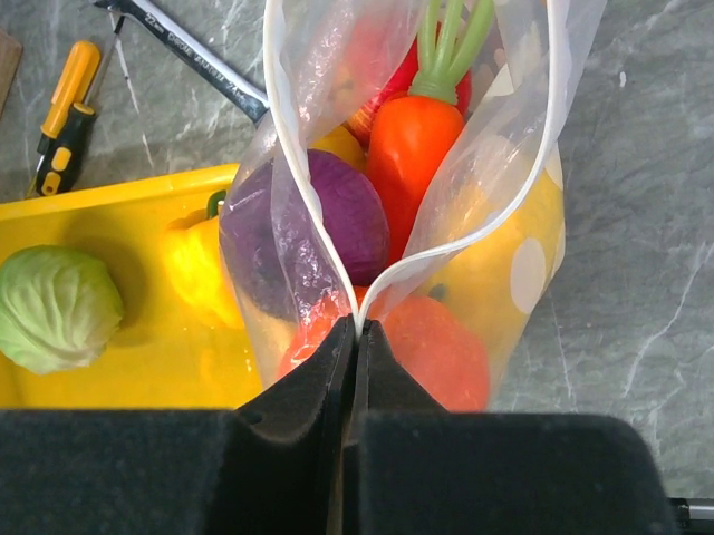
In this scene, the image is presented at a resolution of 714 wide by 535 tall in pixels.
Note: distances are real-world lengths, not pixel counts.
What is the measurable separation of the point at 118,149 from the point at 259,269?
275mm

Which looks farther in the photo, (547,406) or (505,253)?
(547,406)

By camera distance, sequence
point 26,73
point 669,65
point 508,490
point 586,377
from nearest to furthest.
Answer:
point 508,490
point 669,65
point 586,377
point 26,73

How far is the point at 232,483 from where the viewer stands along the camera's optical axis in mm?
36

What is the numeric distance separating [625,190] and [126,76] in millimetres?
364

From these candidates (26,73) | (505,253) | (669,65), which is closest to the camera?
(505,253)

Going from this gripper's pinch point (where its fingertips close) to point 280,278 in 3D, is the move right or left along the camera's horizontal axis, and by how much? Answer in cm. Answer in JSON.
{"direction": "left", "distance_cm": 2.9}

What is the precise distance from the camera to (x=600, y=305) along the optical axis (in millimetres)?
305

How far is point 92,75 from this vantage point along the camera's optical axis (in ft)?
1.237

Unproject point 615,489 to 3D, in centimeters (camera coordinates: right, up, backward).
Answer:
(1.6, -1.4, -2.9)

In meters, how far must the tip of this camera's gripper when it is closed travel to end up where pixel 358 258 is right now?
0.044

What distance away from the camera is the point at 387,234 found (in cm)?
20.1

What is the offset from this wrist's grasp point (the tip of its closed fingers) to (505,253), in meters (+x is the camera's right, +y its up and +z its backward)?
(0.053, 0.023, -0.024)

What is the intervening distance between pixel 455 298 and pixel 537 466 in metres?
0.137

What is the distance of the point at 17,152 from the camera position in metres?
0.428

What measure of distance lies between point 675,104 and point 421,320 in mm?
224

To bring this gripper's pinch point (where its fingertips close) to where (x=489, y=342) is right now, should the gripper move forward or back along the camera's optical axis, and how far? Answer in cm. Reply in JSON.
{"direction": "forward", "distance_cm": 2.5}

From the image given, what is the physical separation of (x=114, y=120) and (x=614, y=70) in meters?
0.360

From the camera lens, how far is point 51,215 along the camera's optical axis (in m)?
0.424

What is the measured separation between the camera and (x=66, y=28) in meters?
0.381

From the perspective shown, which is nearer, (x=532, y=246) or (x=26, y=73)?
(x=532, y=246)

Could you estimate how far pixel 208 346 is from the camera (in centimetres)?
41.2

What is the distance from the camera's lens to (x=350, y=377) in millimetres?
102

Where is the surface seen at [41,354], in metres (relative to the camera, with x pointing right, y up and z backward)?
(-0.233, -0.065, -0.366)

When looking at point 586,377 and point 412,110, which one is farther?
point 586,377

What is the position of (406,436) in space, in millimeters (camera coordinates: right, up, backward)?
(3, -11, -32)

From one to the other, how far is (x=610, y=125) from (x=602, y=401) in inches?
7.13
